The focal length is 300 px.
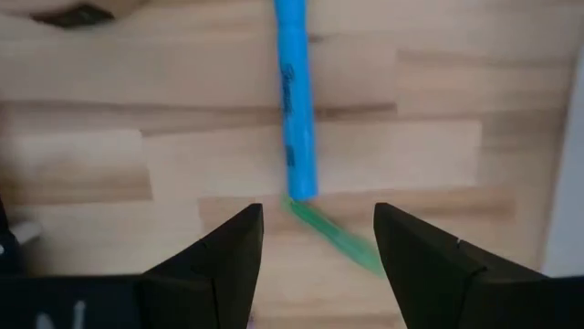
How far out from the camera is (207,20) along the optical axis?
6.30 inches

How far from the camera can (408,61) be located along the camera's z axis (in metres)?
0.165

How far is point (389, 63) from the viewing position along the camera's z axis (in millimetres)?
165

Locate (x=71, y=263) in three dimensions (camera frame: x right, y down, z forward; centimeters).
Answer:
(-15.4, 6.6, 20.2)

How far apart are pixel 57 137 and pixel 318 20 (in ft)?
0.558

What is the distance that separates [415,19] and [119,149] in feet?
0.617

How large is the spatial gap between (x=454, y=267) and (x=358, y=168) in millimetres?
121

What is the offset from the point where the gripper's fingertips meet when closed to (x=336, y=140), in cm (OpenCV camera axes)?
(1.5, -3.5, 6.7)

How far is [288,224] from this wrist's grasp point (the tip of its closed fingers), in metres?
0.085

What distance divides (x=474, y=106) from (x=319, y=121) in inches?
3.57

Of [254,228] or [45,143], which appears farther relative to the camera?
[45,143]

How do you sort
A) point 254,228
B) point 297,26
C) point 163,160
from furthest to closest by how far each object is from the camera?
point 163,160, point 297,26, point 254,228

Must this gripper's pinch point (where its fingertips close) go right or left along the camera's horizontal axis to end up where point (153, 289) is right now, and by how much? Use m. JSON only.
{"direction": "left", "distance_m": 0.028}

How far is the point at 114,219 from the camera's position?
0.193 m

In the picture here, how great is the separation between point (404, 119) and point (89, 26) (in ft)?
0.607

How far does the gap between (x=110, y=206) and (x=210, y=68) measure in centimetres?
11.0

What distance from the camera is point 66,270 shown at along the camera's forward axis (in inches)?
8.00

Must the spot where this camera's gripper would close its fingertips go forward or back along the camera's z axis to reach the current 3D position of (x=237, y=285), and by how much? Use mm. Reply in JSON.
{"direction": "back", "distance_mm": 36}

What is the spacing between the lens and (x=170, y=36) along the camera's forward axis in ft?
0.533

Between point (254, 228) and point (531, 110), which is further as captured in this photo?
point (531, 110)

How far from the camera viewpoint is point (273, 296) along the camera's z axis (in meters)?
0.206

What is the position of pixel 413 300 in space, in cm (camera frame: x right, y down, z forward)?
(3.2, 3.6, 7.9)

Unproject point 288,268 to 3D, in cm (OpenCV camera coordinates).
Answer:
(-0.4, 6.8, 20.0)

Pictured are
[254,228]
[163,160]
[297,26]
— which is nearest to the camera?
[254,228]

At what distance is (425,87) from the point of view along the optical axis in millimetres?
168

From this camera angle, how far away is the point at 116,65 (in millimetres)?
167
